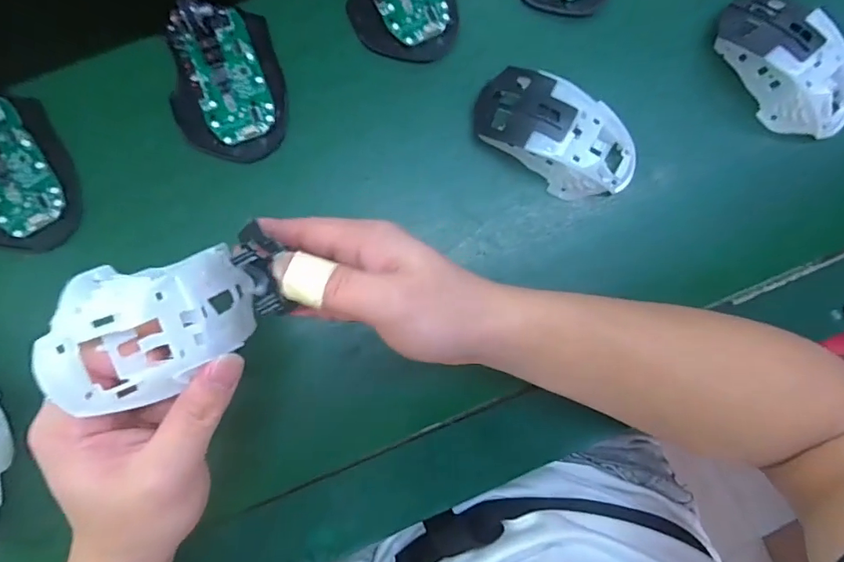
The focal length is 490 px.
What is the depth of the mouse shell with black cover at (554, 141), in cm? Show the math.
Edge pixels: (488, 81), (624, 188)
Physical size ~ 11.8 cm
Size in the image = sqrt((624 - 488)**2 + (188 - 81)**2) = 173 px
Distance from the camera = focal length * physical size / size in the image = 490 * 11.8 / 173 = 33.4 cm
